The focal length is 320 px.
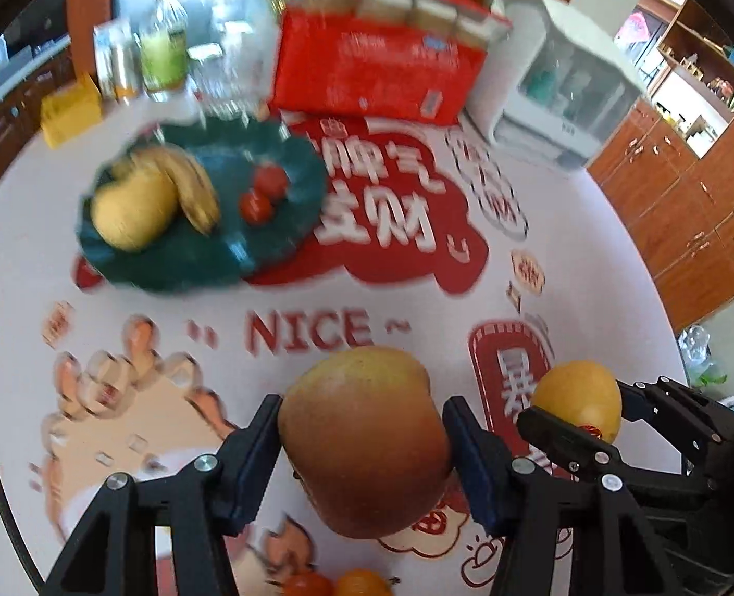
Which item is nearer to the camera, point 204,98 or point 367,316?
point 367,316

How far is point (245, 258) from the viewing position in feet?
0.750

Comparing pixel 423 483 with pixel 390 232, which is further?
pixel 390 232

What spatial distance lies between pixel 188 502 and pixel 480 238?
13.65 inches

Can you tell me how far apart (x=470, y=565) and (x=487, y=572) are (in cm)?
2.1

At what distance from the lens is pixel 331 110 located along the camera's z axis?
37.6cm

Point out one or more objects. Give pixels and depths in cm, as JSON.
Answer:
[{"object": "apple", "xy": [362, 437], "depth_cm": 8.7}, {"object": "green plate", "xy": [269, 229], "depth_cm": 25.7}]

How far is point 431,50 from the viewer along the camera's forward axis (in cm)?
31.5

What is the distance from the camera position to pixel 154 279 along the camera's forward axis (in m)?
0.198

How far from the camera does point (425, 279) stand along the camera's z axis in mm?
285

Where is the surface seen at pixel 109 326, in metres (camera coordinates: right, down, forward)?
(-0.199, 0.018, 0.189)

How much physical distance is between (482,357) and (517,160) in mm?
397

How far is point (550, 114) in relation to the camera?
37.8 centimetres

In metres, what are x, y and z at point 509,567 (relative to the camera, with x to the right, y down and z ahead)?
(0.029, 0.052, 0.041)

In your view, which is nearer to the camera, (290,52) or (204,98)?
(290,52)

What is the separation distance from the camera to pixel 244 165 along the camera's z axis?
29.2cm

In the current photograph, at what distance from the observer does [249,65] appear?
31.0 centimetres

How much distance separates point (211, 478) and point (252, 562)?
14.5 cm
